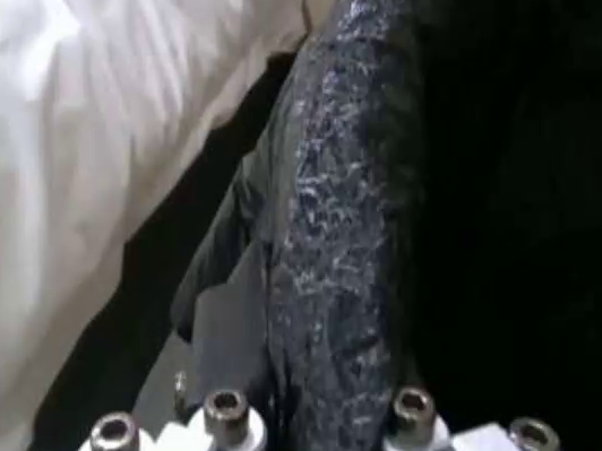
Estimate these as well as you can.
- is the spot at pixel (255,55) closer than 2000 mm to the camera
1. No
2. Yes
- 2
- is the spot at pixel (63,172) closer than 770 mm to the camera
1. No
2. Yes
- 2
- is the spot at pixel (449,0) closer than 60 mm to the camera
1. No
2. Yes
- 1
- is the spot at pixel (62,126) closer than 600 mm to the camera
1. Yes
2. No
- 1
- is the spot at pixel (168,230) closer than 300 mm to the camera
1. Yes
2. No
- 2
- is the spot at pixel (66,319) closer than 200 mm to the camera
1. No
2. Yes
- 1
